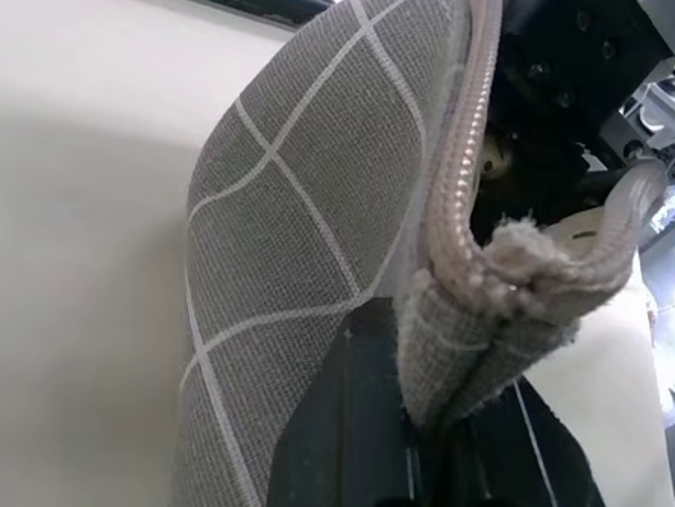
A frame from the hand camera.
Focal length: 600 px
How far back from the lens is the spot at pixel (272, 100) in cm? No need to be exact. Reply in plain English. Answer: It's 14 cm away.
Give me the range from the camera to the grey plaid pouch seen at (301, 308). Report lengths in cm. No need to be exact. Reply in plain English. Answer: Estimated at 11 cm.
What's the distance from my viewpoint to the spot at pixel (337, 137) in cm? No need to be exact. Reply in plain English. Answer: The spot at pixel (337, 137) sits about 12 cm away.
Where along the depth axis is the spot at pixel (62, 486), counting from the camera in cm? No need to be exact. Reply in plain English. Answer: 10 cm or so.
